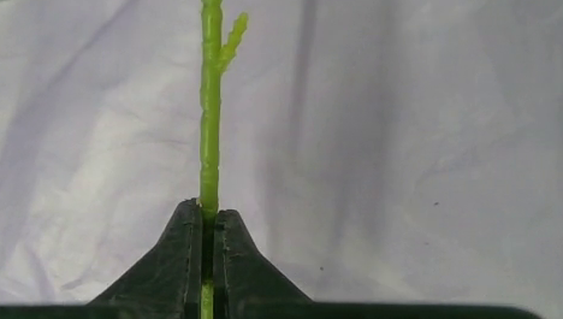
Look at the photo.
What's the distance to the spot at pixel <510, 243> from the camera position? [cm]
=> The estimated depth of the spot at pixel <510, 243> from the camera is 16.9cm.
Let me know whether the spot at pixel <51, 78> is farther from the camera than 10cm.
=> yep
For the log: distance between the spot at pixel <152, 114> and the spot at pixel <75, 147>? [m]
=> The Euclidean distance from the spot at pixel <152, 114> to the spot at pixel <75, 147> measures 0.042m.
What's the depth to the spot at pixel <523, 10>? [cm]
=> The distance from the camera to the spot at pixel <523, 10> is 16.6cm.
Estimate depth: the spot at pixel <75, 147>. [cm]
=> From the viewpoint of this photo, the spot at pixel <75, 147> is 22.5cm away.
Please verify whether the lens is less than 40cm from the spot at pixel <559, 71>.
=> yep
